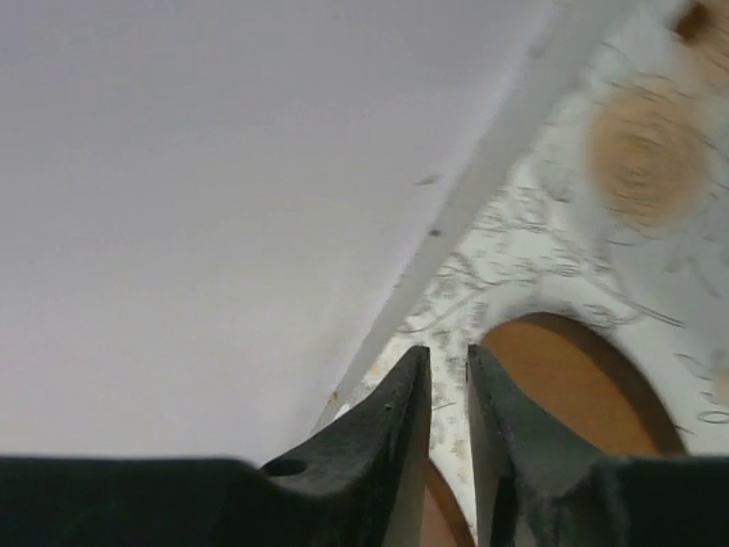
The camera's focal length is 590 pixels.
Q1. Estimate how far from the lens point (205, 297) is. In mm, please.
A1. 263 mm

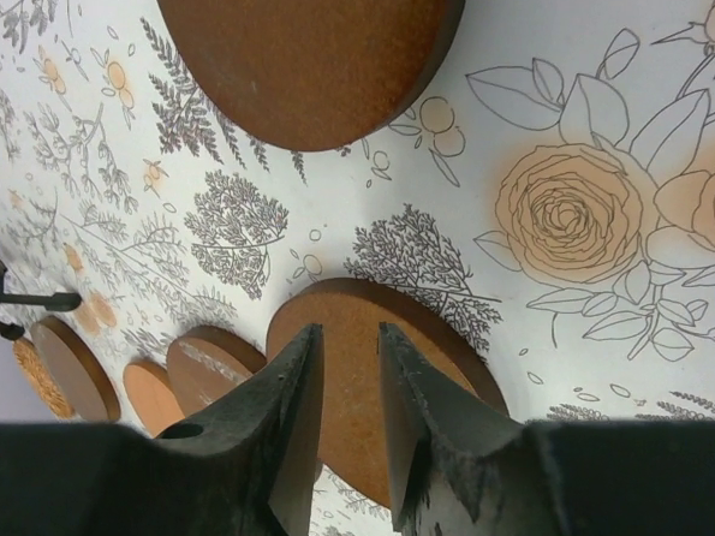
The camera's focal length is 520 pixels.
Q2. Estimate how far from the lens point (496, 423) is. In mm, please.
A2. 76 mm

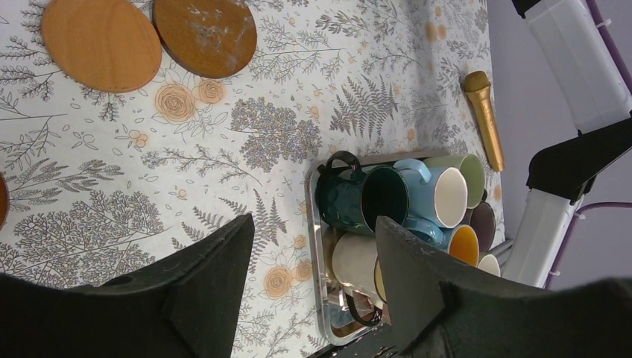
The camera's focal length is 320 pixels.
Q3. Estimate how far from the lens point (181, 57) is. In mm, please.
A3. 320 mm

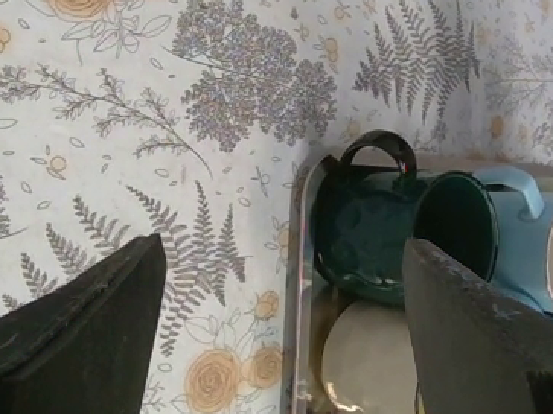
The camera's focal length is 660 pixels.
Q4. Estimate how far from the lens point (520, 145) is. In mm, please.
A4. 599 mm

